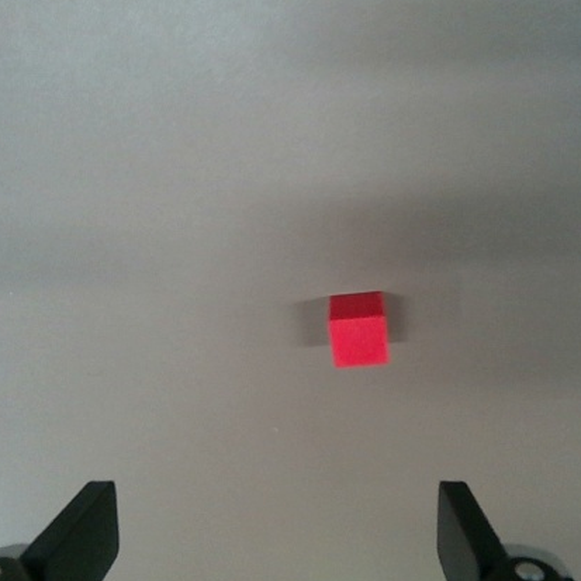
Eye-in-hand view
**How far off is the red cube from the hand's fingertips?
A. 18.3 cm
B. 33.8 cm**
A

